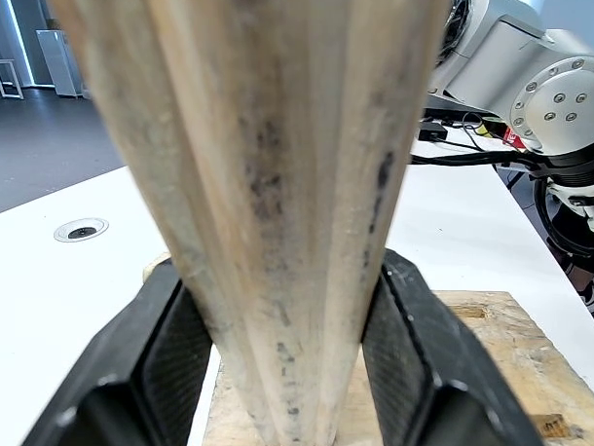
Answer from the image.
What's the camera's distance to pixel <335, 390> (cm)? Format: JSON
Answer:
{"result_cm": 8.7}
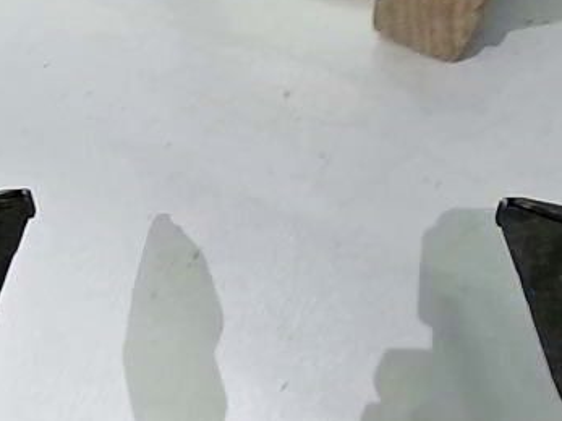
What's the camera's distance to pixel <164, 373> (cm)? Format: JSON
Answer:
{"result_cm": 12.2}
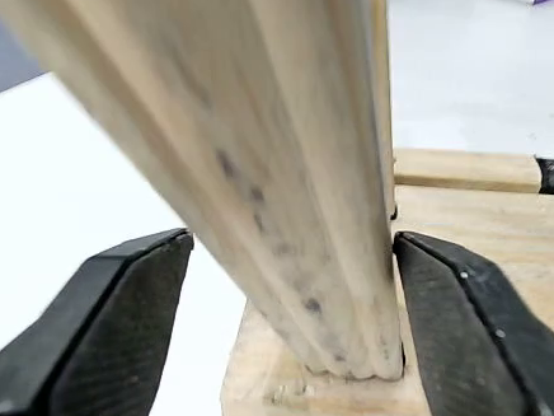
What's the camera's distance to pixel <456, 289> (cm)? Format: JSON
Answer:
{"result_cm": 6.4}
